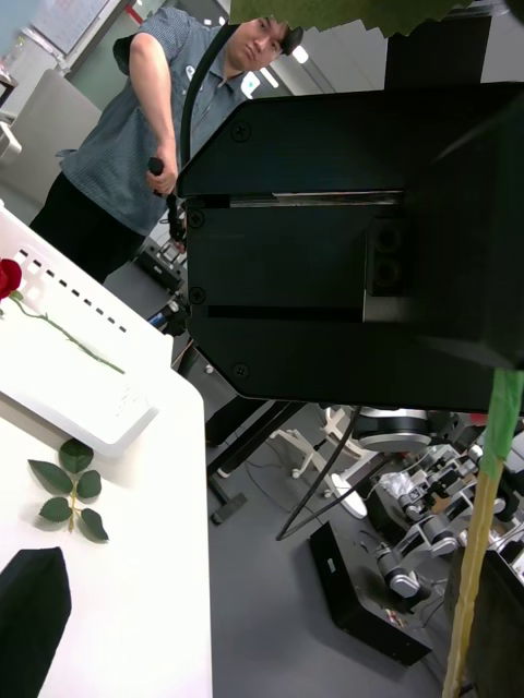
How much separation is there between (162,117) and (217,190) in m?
1.258

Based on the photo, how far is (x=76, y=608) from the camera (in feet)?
1.336

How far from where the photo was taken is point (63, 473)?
0.516 m

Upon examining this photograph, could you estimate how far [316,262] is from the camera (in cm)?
10.6

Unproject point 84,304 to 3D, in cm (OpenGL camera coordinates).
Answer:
(-30.6, 7.8, -74.6)

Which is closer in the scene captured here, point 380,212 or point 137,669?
point 380,212

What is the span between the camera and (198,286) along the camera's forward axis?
0.116 meters

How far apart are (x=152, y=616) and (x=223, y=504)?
73.08 inches

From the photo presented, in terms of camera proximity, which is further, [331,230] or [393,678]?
[393,678]

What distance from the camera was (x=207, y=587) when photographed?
56.3 cm

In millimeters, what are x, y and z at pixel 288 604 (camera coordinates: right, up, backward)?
(139, -1220, -2022)

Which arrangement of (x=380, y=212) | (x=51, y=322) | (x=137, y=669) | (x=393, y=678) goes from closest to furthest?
(x=380, y=212) → (x=137, y=669) → (x=51, y=322) → (x=393, y=678)

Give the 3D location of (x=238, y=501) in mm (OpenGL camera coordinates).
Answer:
(-116, -837, -2351)

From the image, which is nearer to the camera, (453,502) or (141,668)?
(141,668)

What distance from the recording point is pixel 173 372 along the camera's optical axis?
1.011 meters

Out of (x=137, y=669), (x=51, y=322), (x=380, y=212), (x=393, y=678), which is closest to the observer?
(x=380, y=212)

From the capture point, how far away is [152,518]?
583 mm

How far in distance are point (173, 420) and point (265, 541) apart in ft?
5.595

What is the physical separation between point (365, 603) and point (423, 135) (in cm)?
254.7

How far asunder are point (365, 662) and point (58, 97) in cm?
299.1

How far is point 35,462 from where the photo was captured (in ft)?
1.639

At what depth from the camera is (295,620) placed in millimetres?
1974

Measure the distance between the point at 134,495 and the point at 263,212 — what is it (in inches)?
22.28
